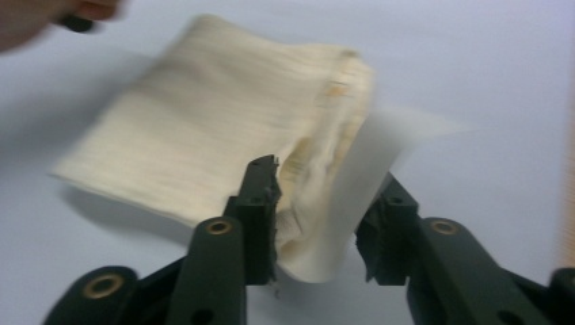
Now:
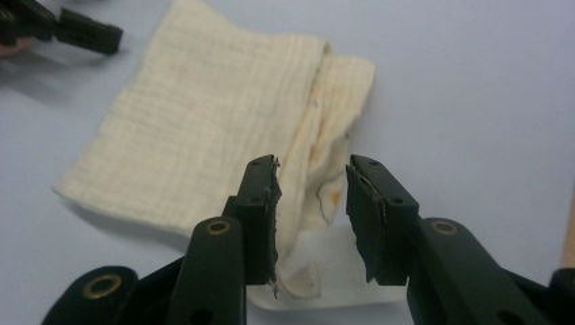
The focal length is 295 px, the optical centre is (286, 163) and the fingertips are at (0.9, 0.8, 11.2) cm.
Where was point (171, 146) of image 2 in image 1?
[178, 139]
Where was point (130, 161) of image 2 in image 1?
[136, 149]
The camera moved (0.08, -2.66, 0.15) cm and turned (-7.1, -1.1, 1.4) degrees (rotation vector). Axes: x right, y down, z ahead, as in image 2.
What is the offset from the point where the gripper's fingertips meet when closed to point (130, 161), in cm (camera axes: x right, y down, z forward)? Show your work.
In image 1: (136, 149)
Lens distortion: small
Corrected for the turn = (136, 149) rotated by (7.1, 1.1, -1.4) degrees = (140, 116)
Disparity in y = 116 − 161 = -45 px
Pixels from centre = 116 − 163 = -47 px
Depth = (focal length × move down − pixels from centre × move ahead) / disparity = (295 × (-2.66) − (-47) × 0.15) / (-45) = (-784.7 − (-7.05)) / (-45) = -777.65 / (-45) = 17.3 cm
Right of the camera = (x − centre x) × depth / focal length = (130 − 286) × 17.3 / 295 = -9.1 cm
Down from the camera = (y − centre y) × depth / focal length = (161 − 163) × 17.3 / 295 = -0.1 cm
Offset = (right, down, depth) − fingertips = (-9.1, -0.1, 17.3) − (0.9, 0.8, 11.2) = (-10.0, -0.9, 6.1) cm
Between the fingers? no
